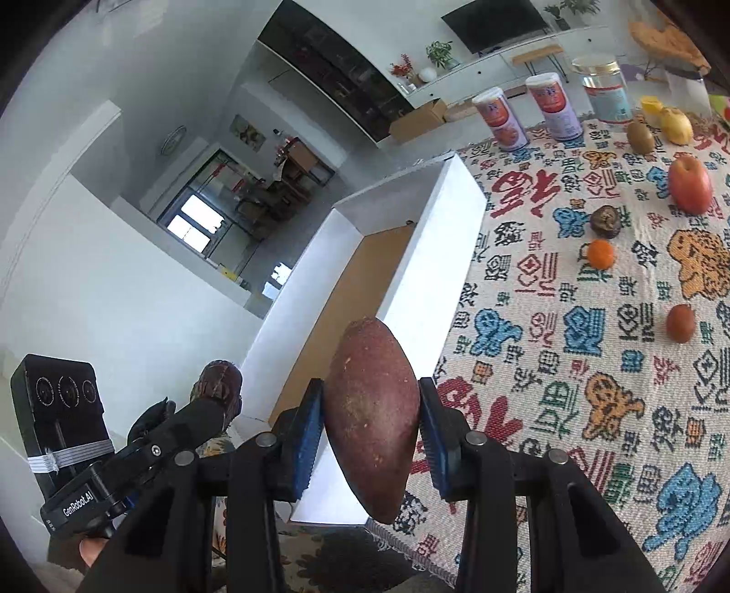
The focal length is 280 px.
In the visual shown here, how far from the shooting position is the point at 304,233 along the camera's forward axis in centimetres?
325.4

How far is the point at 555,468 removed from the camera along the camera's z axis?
0.061 m

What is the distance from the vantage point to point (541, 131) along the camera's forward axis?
38.3cm

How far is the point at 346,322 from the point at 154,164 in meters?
4.938

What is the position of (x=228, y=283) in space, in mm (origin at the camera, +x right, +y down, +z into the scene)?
(-1720, -385, 3132)

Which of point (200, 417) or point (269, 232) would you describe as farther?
point (269, 232)

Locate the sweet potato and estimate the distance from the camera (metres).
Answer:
[371,410], 0.097 metres

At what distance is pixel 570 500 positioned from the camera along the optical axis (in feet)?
0.167

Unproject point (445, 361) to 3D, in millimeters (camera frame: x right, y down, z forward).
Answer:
(85, 53, 304)

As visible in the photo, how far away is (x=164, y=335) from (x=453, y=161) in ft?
6.472

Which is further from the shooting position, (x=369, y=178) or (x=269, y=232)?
(x=269, y=232)

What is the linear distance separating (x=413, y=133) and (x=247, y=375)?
2890 mm

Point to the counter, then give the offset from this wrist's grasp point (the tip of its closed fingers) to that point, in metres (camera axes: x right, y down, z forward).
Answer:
(570, 365), offset (0.178, 0.009, 0.072)

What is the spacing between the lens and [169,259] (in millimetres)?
1571

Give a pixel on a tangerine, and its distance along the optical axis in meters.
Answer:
(601, 254), 0.202 meters

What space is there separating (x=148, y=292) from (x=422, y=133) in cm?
280.7

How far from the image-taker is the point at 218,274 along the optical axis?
3.063m

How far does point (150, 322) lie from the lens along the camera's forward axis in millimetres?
1474

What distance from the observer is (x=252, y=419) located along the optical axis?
45.8 centimetres

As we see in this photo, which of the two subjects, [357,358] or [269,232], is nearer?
[357,358]

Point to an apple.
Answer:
(690, 184)
